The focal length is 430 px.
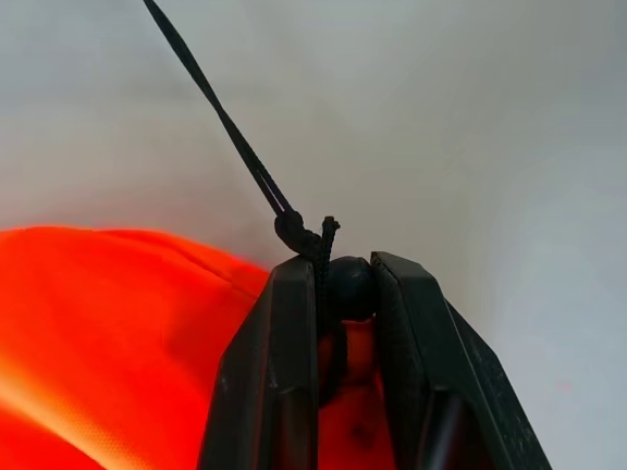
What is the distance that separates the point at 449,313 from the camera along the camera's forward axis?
72 millimetres

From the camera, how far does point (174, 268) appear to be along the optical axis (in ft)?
0.322

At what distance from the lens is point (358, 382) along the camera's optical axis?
86 millimetres

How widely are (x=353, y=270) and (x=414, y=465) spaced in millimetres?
38

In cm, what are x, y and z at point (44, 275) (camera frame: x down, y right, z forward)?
(0.9, -6.1, 9.5)

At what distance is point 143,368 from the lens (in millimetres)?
87

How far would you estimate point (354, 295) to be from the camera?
88 millimetres

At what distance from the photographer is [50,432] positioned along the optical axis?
83mm

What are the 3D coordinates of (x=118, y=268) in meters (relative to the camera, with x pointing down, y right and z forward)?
(0.008, -0.045, 0.097)

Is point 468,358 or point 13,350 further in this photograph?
point 13,350

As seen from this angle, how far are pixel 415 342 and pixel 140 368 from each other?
56 mm

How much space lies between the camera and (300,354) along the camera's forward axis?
2.51 inches

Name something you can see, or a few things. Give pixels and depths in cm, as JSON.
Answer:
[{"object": "black bead", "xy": [346, 289], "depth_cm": 8.9}]

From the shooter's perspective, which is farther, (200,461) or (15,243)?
(15,243)

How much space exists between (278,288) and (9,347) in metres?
0.059

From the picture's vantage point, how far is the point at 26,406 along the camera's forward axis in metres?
0.083

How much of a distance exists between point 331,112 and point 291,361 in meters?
0.101

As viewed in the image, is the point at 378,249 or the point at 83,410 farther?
the point at 378,249
